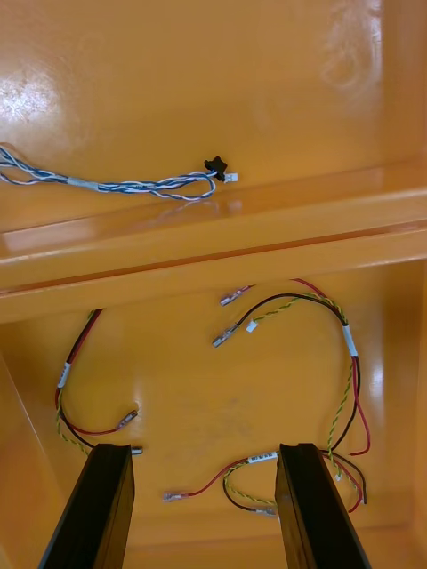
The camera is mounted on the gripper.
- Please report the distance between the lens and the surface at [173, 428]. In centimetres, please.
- 27.6 cm
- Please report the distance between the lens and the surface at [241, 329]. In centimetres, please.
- 24.4 cm
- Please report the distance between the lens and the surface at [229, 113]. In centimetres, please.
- 19.6 cm
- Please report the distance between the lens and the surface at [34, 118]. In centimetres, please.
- 19.9 cm
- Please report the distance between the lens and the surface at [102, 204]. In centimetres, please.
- 21.5 cm
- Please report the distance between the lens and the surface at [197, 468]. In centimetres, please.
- 29.0 cm
